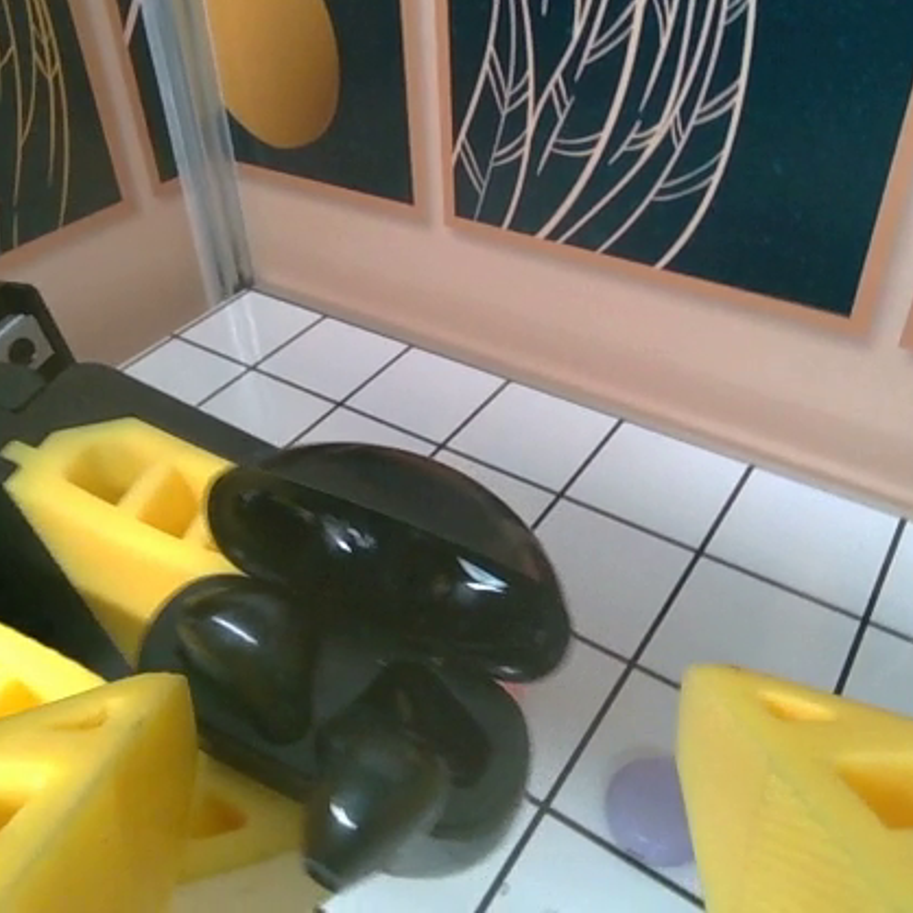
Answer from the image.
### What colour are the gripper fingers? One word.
Yellow

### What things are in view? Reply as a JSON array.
["earbud case", "earbuds", "gripper fingers", "tiled surface", "purple round object", "wall panels"]

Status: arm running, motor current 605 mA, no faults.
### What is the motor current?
605 mA

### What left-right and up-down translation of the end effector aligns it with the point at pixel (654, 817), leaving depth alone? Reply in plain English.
Correction is 4.3 inches to the right and 11.3 inches down.

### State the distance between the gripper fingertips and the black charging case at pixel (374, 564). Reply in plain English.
Something like 0.7 inches.

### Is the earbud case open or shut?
The earbud case is open.

